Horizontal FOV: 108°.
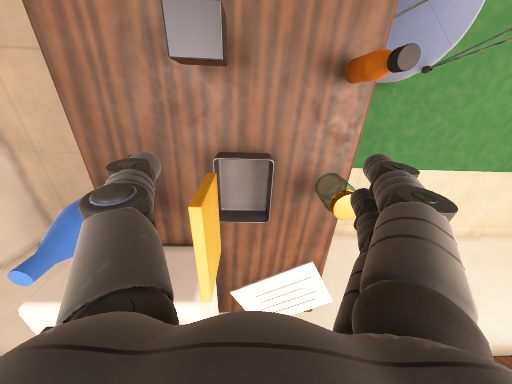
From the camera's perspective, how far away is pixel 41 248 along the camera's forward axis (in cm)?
24.6

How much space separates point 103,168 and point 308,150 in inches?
17.70

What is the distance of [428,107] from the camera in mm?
1057

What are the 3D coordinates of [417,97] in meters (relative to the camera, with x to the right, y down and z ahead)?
(0.888, -0.520, 1.033)

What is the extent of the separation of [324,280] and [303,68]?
1.095 meters

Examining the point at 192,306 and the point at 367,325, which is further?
the point at 192,306

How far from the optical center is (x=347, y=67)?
33.1cm

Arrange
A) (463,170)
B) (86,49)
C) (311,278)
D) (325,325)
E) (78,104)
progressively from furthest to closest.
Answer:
(463,170) > (325,325) > (311,278) > (78,104) > (86,49)

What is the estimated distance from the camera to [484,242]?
145.0 centimetres

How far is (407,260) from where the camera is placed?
5.1 cm

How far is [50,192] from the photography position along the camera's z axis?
48.50 inches

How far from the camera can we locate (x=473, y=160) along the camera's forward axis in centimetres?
120.8

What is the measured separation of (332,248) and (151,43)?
1.400 metres

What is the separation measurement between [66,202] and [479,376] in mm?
1807

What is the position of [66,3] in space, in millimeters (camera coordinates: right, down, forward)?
(-295, -293, 292)

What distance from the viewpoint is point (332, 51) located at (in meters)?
0.330

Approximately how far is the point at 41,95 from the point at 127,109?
44.59 inches

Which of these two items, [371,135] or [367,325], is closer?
[367,325]

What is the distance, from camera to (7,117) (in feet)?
3.368

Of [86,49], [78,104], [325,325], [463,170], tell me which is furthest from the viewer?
[463,170]

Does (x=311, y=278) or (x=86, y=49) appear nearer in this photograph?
(x=86, y=49)

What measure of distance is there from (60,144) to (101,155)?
109.4 cm

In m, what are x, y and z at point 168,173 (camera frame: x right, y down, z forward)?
(-0.196, -0.041, 0.421)
